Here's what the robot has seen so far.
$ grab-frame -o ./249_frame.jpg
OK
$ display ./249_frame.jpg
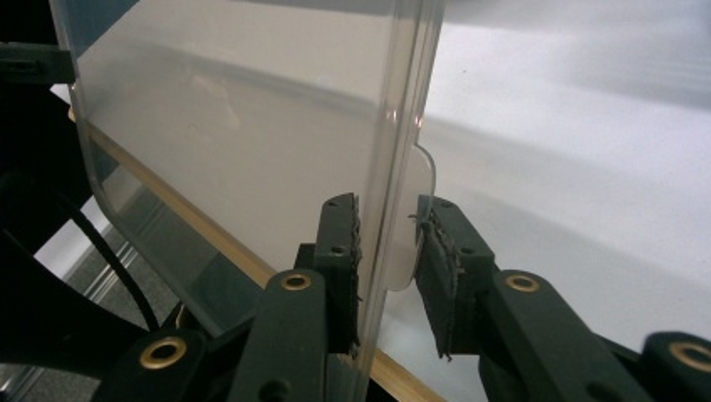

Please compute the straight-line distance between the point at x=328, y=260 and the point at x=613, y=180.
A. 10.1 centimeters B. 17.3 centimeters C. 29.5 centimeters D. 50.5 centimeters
A
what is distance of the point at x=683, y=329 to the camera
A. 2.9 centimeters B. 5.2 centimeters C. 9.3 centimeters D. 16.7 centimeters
C
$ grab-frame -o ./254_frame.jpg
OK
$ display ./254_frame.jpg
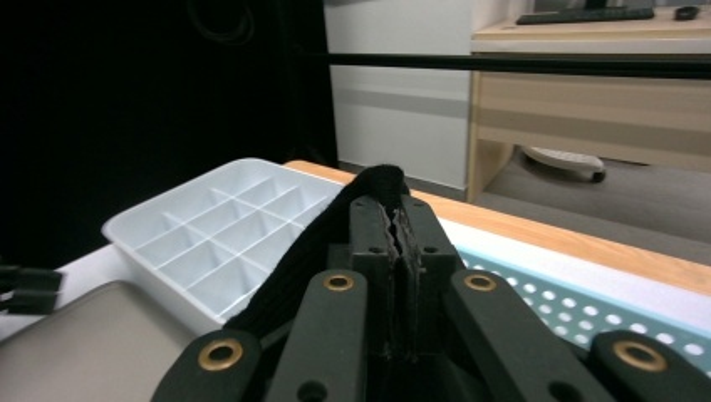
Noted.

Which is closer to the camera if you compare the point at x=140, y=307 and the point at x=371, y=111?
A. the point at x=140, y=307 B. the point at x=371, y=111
A
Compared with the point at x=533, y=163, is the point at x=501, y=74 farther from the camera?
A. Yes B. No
B
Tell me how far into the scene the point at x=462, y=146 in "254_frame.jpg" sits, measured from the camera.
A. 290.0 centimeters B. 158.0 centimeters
B
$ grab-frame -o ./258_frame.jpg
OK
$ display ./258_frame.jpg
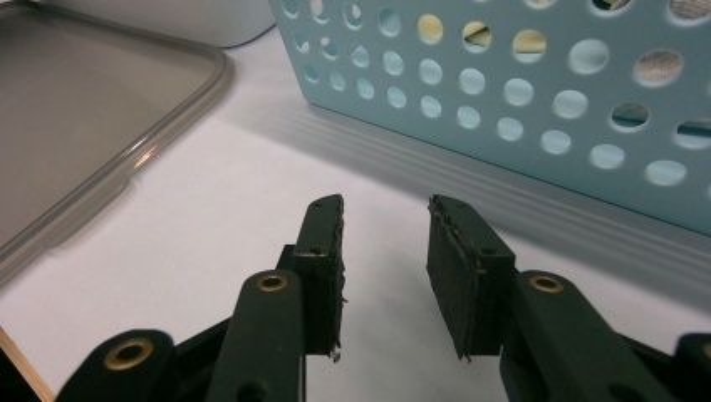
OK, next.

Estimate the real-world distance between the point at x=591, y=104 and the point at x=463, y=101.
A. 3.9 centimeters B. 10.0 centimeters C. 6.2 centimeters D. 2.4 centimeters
A
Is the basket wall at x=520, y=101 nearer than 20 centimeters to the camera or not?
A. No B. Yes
B
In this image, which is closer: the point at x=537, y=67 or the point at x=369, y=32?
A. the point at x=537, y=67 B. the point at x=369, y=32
A
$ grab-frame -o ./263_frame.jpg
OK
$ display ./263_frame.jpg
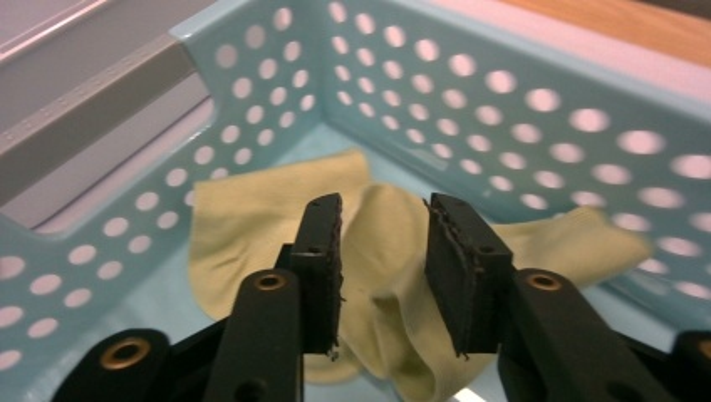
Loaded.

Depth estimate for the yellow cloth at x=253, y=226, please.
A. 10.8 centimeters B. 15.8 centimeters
B
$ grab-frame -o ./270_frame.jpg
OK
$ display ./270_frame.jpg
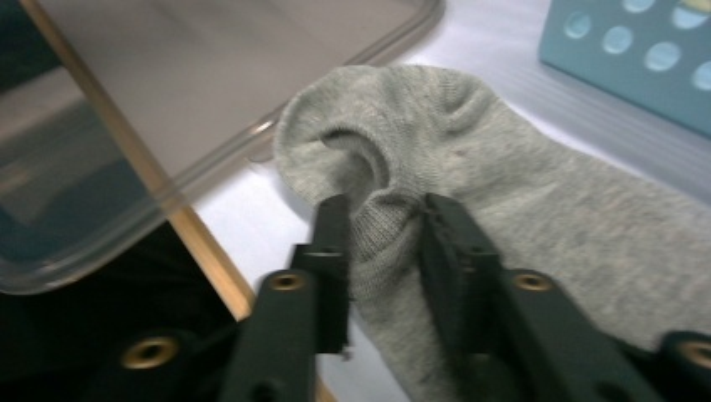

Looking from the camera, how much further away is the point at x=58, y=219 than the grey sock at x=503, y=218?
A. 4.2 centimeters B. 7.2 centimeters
A
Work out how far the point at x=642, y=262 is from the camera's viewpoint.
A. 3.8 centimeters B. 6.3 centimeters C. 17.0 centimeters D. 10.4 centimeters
D
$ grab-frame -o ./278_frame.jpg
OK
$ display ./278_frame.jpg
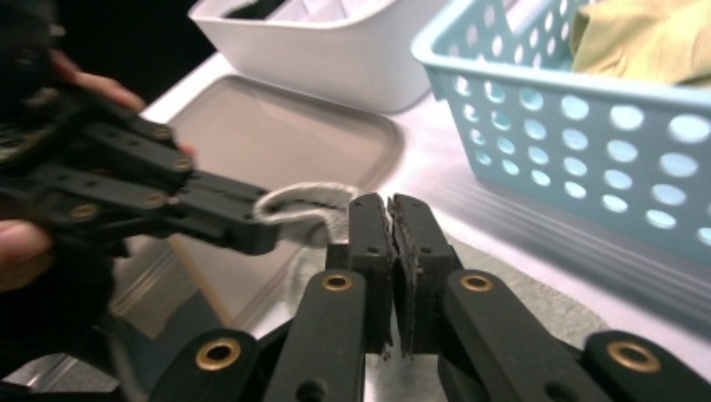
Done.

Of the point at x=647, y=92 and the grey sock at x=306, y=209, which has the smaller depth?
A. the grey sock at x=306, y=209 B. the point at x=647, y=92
B
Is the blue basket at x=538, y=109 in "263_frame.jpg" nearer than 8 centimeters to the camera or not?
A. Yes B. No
B
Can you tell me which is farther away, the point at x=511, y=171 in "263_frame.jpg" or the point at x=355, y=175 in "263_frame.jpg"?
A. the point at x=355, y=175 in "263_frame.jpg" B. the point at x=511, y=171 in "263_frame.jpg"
A
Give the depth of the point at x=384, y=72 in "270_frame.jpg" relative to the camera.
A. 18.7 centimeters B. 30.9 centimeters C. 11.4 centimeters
C
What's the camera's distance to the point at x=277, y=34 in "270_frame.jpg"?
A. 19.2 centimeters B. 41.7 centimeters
A
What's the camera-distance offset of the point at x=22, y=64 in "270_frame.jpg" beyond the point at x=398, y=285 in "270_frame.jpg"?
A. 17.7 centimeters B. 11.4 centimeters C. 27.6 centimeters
B
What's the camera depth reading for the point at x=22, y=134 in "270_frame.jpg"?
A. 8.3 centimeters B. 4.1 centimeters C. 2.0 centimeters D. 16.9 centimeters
D
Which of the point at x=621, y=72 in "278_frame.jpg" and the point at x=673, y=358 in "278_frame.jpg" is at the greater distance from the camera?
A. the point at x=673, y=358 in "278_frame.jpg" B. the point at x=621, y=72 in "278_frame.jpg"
B
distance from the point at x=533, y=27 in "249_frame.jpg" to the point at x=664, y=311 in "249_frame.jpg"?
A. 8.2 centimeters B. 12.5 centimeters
B
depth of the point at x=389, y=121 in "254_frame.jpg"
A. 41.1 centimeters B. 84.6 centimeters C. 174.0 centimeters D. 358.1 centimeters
C
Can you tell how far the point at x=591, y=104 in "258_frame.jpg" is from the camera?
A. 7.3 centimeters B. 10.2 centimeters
B
